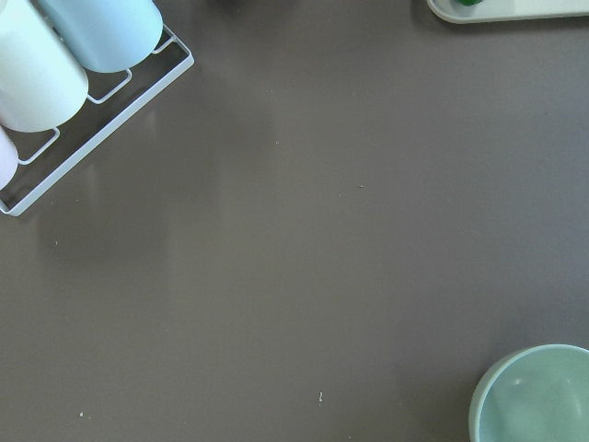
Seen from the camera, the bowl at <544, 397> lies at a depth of 373 millimeters.
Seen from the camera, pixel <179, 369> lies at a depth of 377 millimeters.
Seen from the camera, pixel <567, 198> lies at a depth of 403 millimeters.
